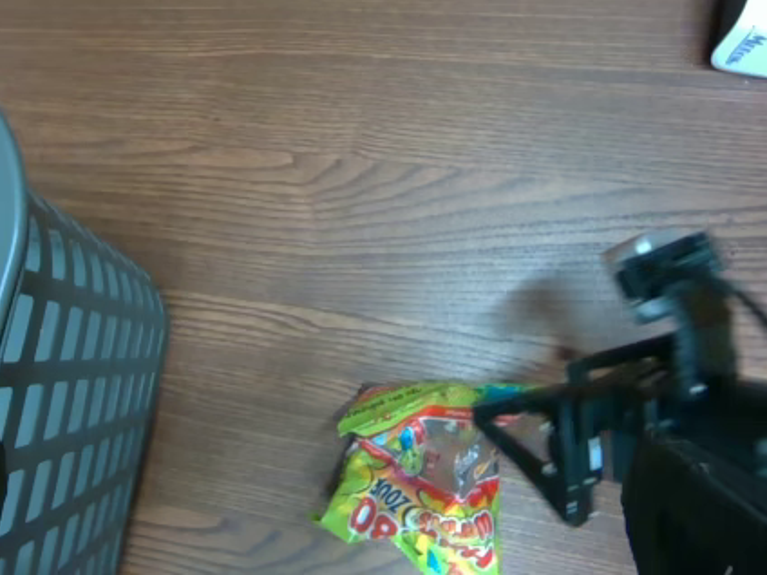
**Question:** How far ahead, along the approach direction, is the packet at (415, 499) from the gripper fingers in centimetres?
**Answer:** About 20.4 centimeters.

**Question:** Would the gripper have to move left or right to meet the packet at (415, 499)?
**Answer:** The packet at (415, 499)? right.

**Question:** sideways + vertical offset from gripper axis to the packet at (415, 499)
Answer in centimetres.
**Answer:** It's 7.1 centimeters right and 24.4 centimeters down in the gripper's frame.

